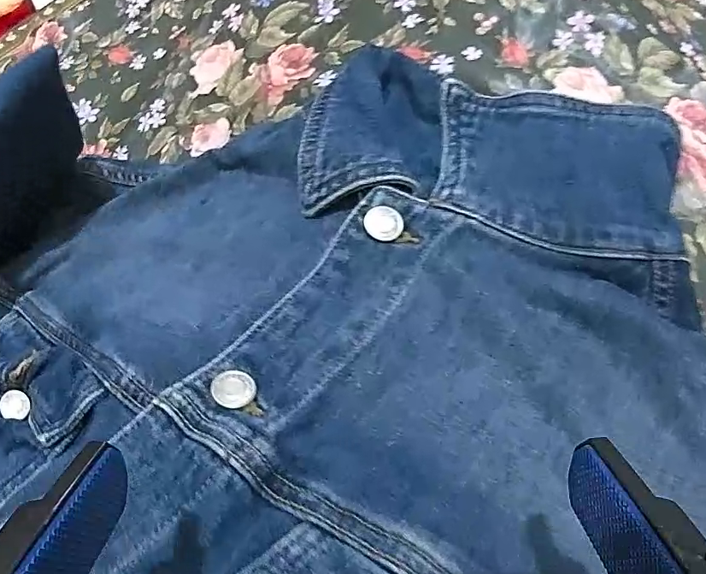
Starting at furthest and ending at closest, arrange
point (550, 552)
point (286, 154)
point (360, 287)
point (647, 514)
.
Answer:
point (286, 154)
point (360, 287)
point (550, 552)
point (647, 514)

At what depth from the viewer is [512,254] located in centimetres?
21.4

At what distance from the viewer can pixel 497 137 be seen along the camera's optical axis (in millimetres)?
241

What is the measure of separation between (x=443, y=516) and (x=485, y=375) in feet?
0.192

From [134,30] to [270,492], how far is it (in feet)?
1.371

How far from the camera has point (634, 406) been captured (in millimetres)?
177

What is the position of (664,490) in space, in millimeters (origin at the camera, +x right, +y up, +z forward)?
(114, -74, 157)

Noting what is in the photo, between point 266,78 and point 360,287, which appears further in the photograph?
point 266,78

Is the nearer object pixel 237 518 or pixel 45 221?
pixel 237 518

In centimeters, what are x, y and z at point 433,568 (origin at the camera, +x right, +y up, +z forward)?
(2.3, -8.1, 13.5)

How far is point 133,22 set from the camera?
0.402 meters

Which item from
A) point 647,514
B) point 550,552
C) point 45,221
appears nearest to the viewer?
point 647,514

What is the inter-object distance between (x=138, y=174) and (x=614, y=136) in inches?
11.36

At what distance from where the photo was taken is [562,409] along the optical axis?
180mm

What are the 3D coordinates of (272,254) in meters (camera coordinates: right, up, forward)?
(-0.038, 0.015, 0.244)

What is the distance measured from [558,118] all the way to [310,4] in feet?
0.712

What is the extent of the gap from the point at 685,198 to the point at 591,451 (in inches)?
7.94

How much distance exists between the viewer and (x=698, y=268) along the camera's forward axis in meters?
0.218

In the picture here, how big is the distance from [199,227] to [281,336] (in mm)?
98

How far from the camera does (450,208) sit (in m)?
0.231

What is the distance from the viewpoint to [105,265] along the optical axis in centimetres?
26.3

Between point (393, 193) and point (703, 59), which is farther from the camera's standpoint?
point (703, 59)

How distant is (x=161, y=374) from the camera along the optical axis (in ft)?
0.634
